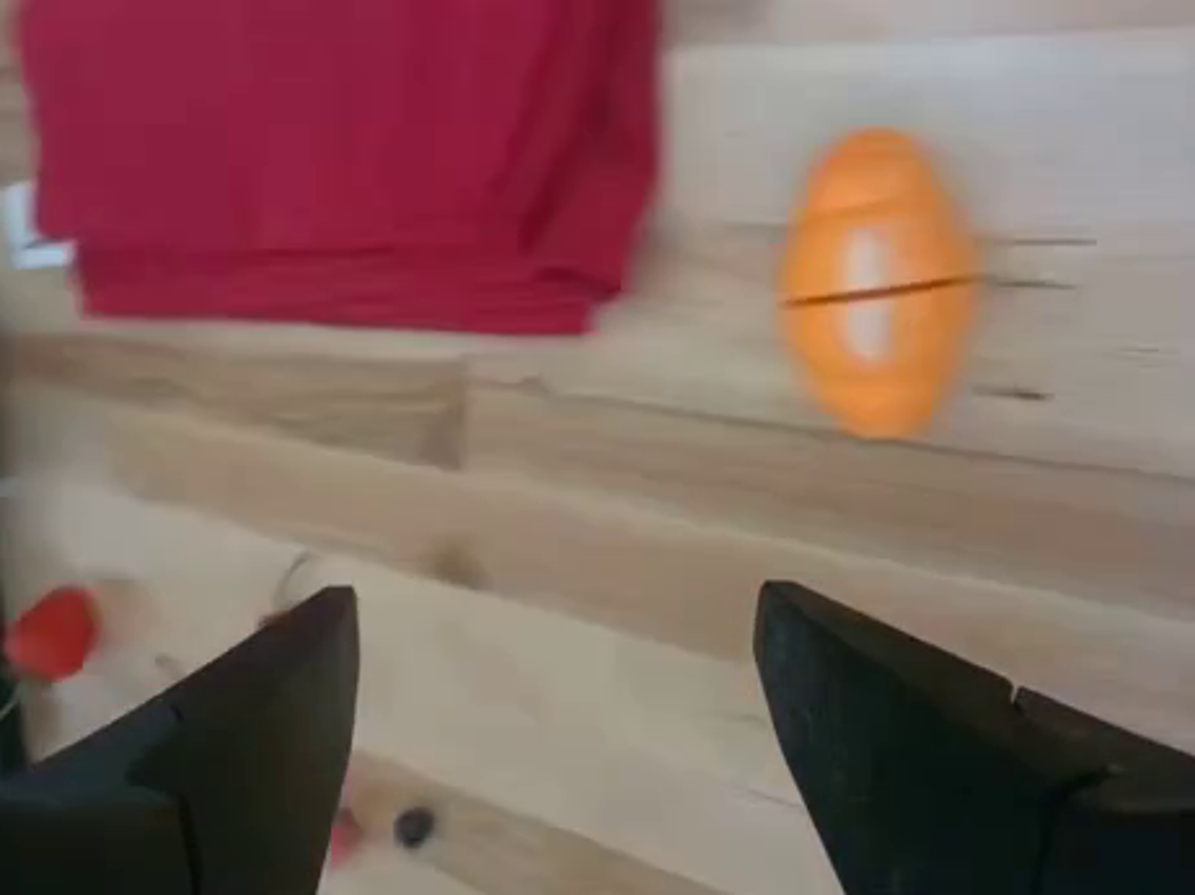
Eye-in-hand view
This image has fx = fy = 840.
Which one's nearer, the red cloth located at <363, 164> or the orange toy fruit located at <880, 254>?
orange toy fruit
